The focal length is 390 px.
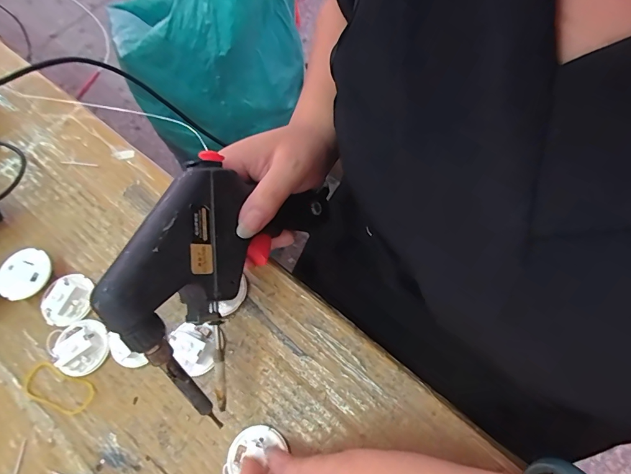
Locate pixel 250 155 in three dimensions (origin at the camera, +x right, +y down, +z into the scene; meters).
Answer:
(-0.045, -0.057, 0.270)

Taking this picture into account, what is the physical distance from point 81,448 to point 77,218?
175 mm

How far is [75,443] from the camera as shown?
268mm

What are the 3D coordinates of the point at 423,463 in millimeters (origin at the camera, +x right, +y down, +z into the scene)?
(50, 104, 176)

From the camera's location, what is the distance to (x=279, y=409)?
0.261m

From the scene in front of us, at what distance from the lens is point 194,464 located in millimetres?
255

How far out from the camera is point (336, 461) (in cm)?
19.7

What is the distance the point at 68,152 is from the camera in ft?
1.170

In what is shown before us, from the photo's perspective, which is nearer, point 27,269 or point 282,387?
point 282,387

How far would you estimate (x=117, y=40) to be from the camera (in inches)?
27.55

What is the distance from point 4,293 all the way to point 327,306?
24.0 cm

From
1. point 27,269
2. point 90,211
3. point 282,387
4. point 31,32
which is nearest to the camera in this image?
point 282,387

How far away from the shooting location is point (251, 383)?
270 mm

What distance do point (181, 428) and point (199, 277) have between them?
11.9 centimetres

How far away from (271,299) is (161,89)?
52.6 cm

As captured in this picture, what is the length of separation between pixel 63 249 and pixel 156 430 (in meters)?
0.164

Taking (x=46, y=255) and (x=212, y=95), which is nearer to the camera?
(x=46, y=255)

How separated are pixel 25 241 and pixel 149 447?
19.6cm

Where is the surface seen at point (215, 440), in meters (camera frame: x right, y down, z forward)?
(-0.066, 0.135, 0.259)

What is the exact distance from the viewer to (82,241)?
12.82 inches

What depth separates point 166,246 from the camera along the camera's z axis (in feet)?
0.673

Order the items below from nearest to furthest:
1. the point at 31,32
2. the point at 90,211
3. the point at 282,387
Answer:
the point at 282,387 → the point at 90,211 → the point at 31,32
